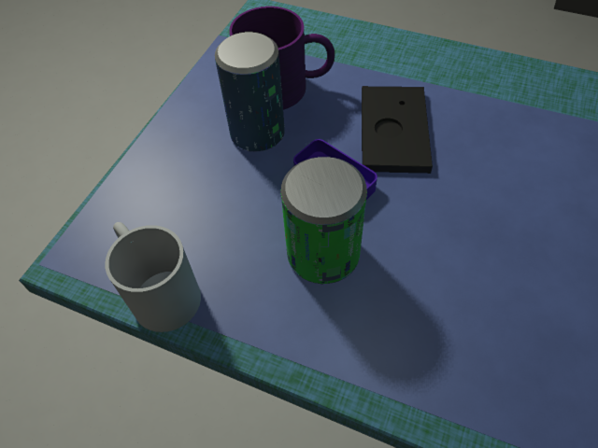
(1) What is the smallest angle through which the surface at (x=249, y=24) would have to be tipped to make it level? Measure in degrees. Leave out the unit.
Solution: 90
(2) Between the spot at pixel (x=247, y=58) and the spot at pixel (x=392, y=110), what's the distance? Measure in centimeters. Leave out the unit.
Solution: 20.0
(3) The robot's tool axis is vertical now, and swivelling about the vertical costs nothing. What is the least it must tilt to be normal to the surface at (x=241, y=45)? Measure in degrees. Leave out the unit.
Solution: 0
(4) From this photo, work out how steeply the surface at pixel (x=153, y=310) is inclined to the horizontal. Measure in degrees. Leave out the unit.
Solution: 90
